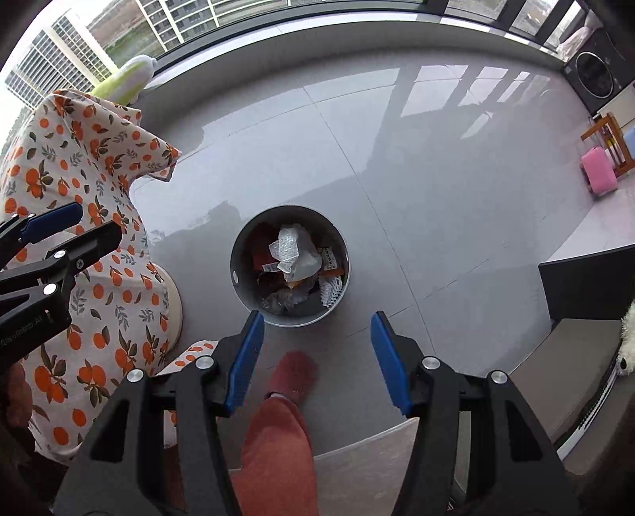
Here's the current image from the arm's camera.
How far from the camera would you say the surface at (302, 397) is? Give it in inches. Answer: 19.9 in.
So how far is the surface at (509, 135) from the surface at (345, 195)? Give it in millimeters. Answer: 718 mm.
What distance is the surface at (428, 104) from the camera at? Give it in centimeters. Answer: 62.2 cm.
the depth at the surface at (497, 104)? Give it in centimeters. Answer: 63.9 cm.
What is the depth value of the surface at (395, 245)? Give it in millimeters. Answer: 558 mm.
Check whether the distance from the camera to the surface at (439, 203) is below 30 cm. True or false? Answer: False.
